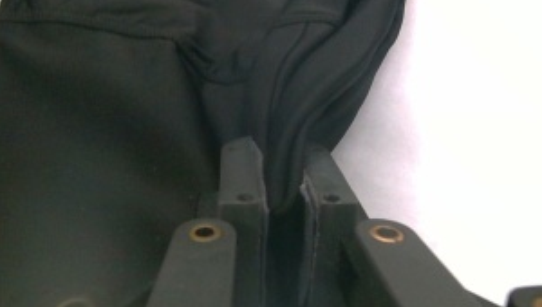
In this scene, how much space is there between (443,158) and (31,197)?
0.16m

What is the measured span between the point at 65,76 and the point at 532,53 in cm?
21.3

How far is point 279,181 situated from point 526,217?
100 millimetres

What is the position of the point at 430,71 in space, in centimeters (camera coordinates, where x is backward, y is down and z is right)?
(-18.7, -3.8, 7.3)

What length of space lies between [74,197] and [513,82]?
0.19 metres

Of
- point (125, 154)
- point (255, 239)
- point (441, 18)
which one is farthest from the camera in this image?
point (441, 18)

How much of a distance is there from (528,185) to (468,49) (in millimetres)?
74

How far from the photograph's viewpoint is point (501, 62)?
18.8 centimetres

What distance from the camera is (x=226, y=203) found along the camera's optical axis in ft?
0.25

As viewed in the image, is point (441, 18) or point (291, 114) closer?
point (291, 114)

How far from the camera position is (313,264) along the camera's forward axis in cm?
8.0

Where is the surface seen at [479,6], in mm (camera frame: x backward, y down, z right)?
(-211, -76, 107)

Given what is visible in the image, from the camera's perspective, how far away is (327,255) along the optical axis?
0.08m

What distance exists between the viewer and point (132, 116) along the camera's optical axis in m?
0.15

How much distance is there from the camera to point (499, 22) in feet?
0.67

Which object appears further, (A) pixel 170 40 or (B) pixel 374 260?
(A) pixel 170 40

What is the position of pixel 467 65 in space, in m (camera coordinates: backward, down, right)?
(-0.188, -0.040, 0.090)

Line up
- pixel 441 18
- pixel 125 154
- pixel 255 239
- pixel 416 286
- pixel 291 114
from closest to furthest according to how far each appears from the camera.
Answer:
pixel 416 286
pixel 255 239
pixel 291 114
pixel 125 154
pixel 441 18

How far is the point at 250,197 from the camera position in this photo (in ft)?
0.26

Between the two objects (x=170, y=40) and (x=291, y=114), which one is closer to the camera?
(x=291, y=114)

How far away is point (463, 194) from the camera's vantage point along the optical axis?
0.15 metres

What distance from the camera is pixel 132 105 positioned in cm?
15.6

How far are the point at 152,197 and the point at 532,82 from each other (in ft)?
0.55
